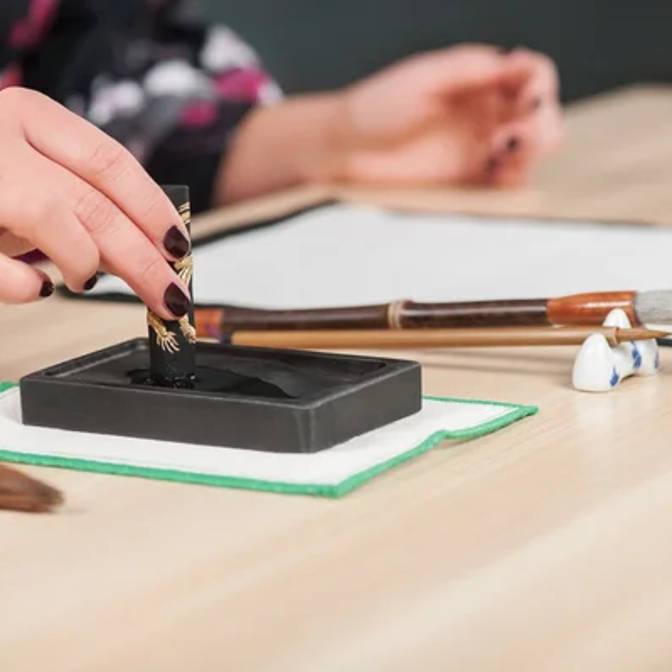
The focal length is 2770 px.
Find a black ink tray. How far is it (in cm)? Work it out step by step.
Pixel: (226, 396)
Edges: (21, 396), (421, 396)
Size in pixels = 421 - 21 = 400 px
True size ~ 13.0 cm
Depth = focal length * true size / size in pixels = 2770 * 13.0 / 400 = 90.0 cm
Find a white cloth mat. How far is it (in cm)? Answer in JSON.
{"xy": [194, 460], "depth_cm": 87.5}
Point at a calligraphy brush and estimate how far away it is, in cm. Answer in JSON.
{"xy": [489, 310], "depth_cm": 98.0}
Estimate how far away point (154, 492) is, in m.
0.86
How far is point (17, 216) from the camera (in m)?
0.92
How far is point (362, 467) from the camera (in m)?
0.86
